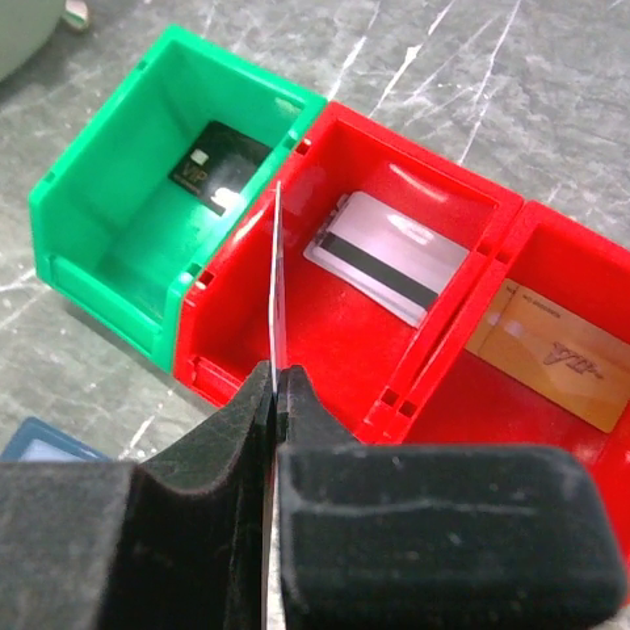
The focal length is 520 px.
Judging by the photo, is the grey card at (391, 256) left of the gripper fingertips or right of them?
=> right
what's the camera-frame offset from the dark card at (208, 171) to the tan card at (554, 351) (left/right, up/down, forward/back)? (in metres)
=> 0.221 to the right / 0.126 down / 0.066 back
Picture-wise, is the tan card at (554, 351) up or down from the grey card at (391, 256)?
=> down
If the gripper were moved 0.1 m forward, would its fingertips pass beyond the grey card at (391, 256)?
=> no
